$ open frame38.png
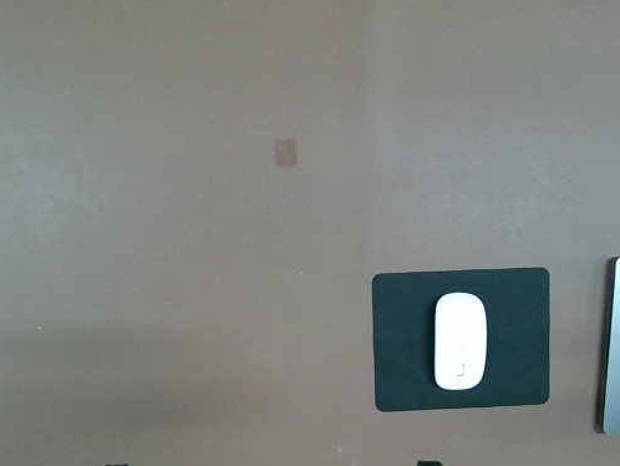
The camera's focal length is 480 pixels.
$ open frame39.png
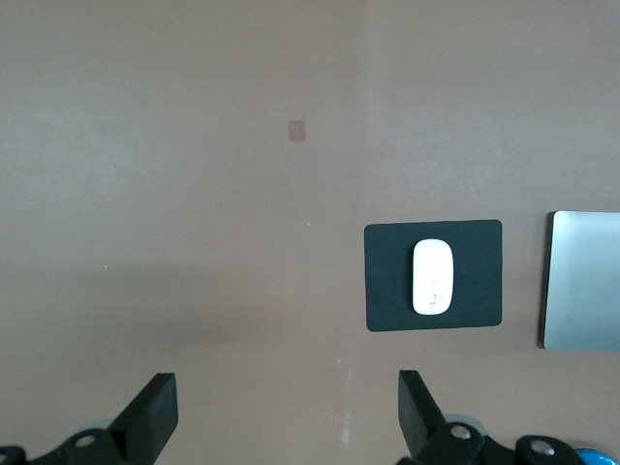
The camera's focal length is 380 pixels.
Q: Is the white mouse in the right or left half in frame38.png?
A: Right.
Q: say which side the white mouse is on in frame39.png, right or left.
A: Right.
